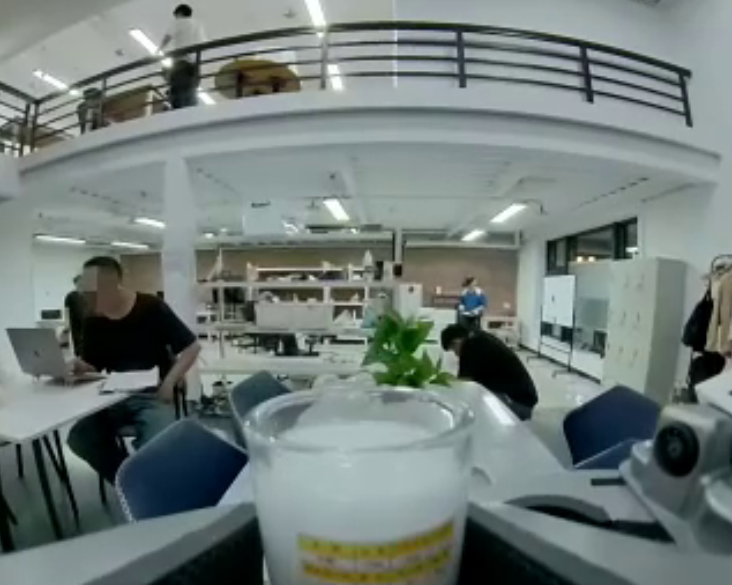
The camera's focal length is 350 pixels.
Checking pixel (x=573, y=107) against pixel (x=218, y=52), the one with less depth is pixel (x=573, y=107).
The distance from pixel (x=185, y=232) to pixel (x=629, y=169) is 4.36 meters.
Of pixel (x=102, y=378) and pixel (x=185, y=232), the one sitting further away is pixel (x=185, y=232).
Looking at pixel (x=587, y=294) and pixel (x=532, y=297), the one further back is pixel (x=532, y=297).
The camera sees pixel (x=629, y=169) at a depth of 3.00 meters.
